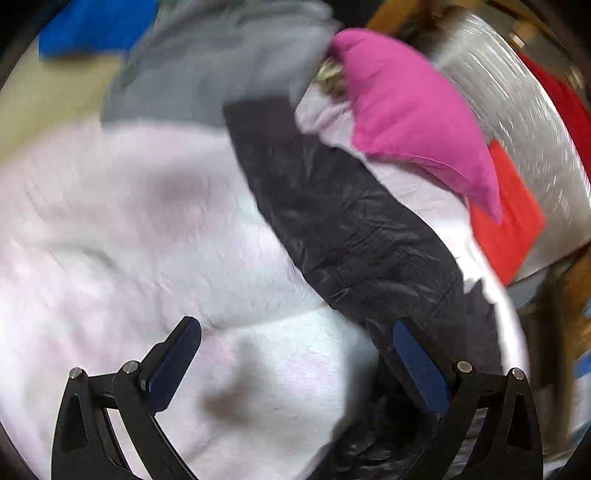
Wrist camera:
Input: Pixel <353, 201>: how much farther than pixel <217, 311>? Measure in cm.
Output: 5.8 cm.
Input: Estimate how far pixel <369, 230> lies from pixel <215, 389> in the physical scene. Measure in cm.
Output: 16.7 cm.
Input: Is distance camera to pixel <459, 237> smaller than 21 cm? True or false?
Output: False.
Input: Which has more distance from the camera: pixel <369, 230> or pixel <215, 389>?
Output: Pixel <369, 230>.
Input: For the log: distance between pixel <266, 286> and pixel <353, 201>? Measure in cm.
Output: 11.1 cm.
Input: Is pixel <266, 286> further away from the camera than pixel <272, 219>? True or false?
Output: False.
